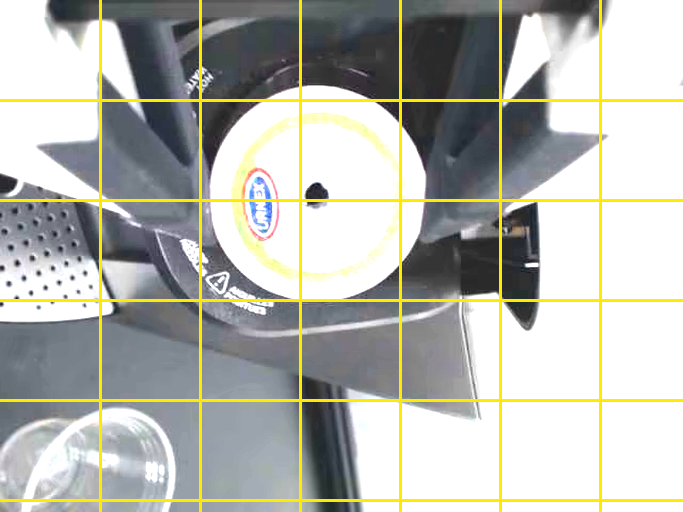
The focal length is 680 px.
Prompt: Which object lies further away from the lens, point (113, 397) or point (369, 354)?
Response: Farther: point (113, 397)

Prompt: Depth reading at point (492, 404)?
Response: Around 27.6 centimeters.

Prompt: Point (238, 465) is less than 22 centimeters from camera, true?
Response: nope

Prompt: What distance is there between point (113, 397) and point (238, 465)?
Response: 13.1 centimeters

